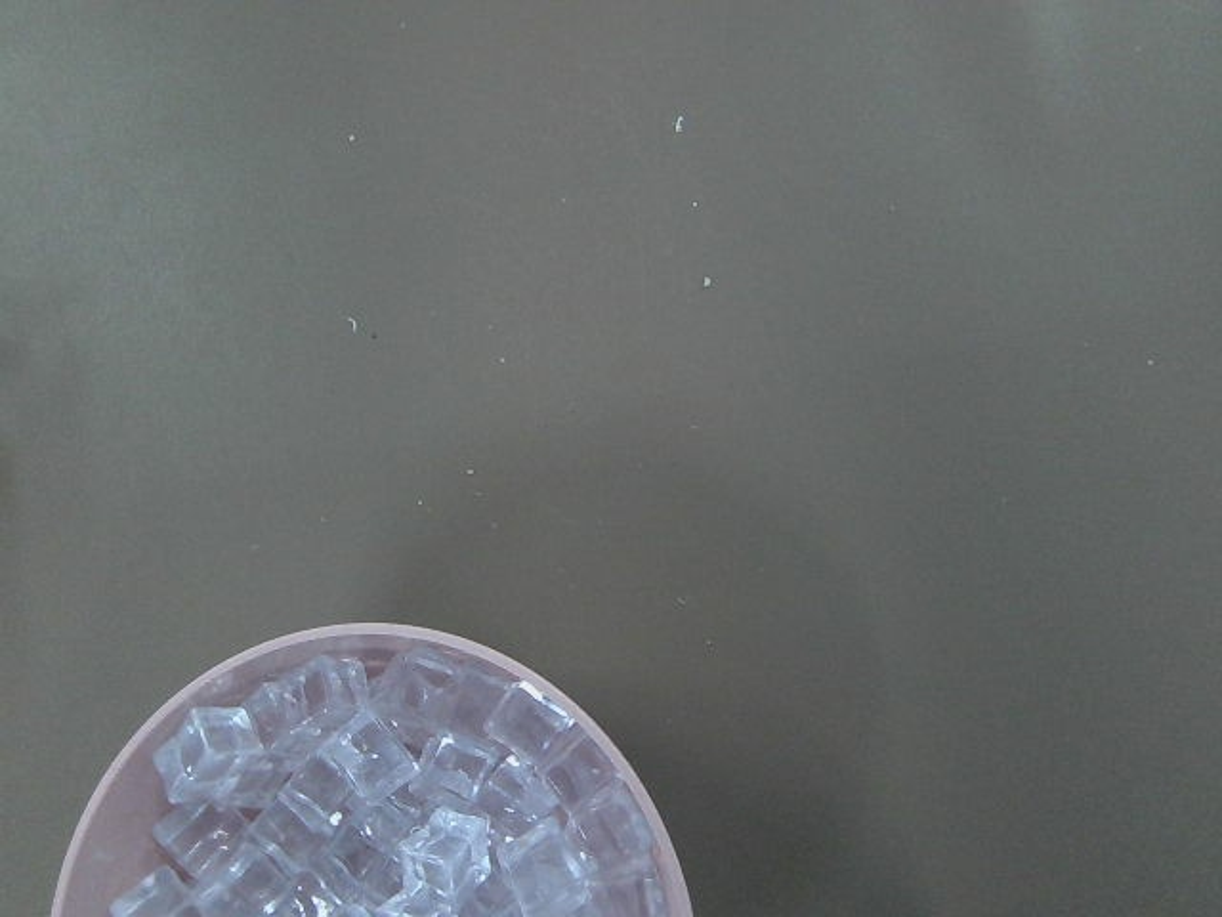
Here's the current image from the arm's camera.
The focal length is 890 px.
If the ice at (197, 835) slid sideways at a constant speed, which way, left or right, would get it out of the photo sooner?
Left

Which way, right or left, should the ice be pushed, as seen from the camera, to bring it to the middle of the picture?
Right

